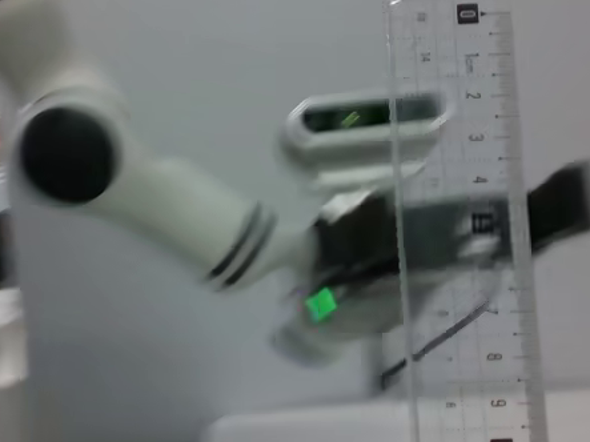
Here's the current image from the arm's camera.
Q: Could you estimate how far point 337,21 is from the camera?
A: Roughly 31.4 inches
Q: how far is it point 191,104 to point 103,398
A: Roughly 12.3 inches
Q: please estimate depth for point 257,425
A: Roughly 32.5 inches
Q: What's the z-distance of point 545,129 from the camera?
A: Roughly 32.6 inches
Q: please estimate depth for point 340,4
A: Roughly 31.3 inches
Q: Find the distance between point 257,425 and point 157,15.
A: Roughly 16.6 inches
